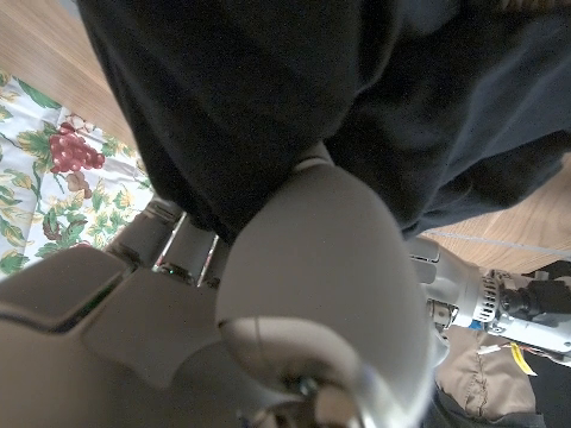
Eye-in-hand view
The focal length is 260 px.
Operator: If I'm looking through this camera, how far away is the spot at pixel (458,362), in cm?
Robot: Roughly 95.2 centimeters.
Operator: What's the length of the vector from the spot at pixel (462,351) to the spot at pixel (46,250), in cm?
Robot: I'd say 118.8 centimeters.
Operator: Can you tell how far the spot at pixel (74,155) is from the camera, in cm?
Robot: Its depth is about 42.5 centimeters.
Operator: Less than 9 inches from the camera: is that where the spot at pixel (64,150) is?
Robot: no
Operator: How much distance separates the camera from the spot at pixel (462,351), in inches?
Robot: It's about 37.5 inches away.
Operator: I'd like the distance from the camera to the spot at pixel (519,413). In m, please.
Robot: Approximately 0.914 meters.
